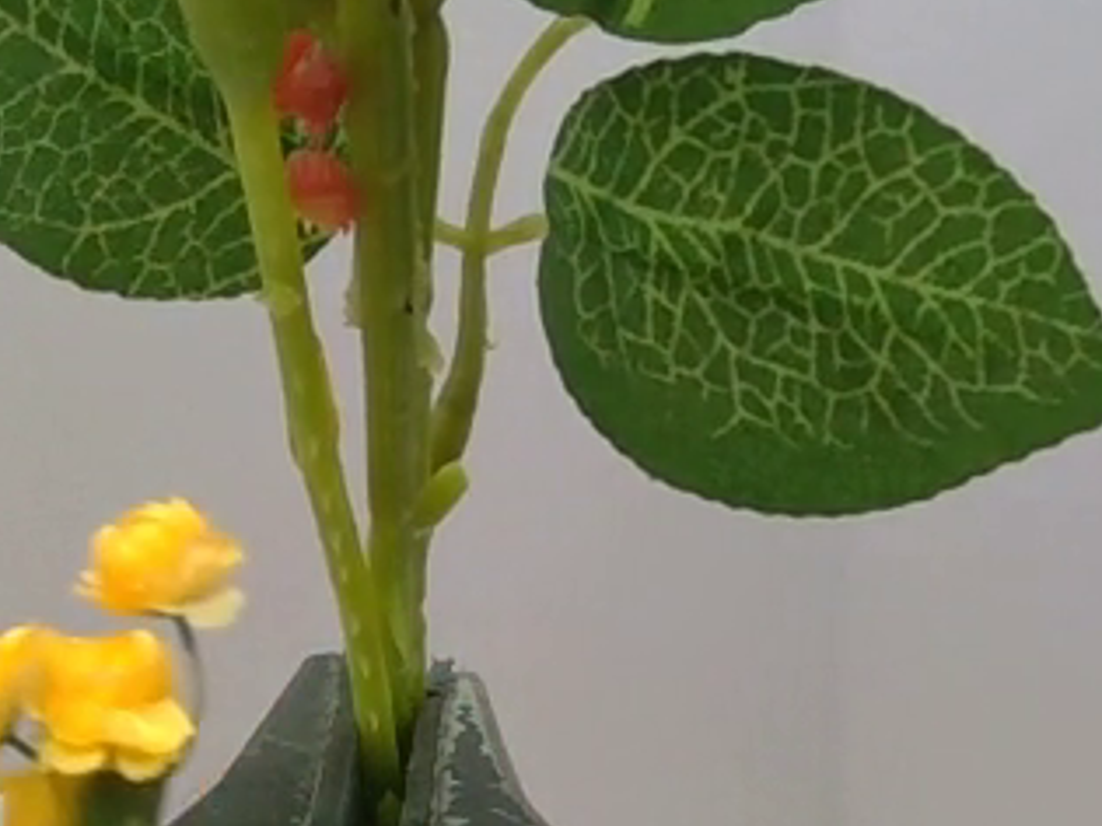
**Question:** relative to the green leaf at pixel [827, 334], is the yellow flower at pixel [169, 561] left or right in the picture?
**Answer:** left

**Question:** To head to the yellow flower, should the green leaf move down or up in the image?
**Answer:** down

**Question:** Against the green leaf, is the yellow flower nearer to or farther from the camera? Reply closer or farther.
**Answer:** farther

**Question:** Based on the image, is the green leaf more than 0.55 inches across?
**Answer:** yes

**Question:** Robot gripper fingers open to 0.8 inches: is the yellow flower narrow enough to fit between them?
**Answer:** no

